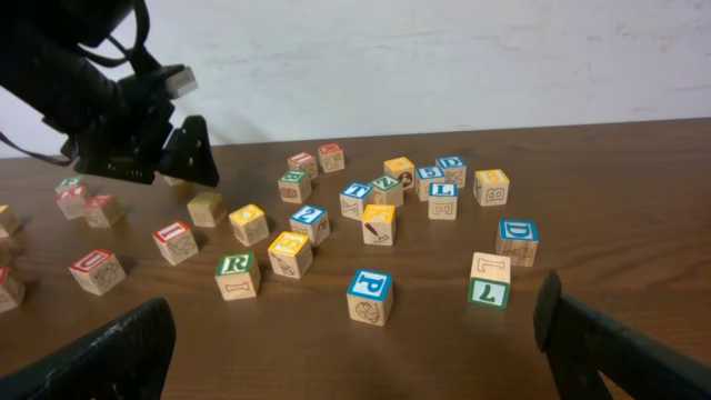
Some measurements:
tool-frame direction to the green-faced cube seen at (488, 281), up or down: down
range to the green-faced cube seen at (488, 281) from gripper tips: 22 cm
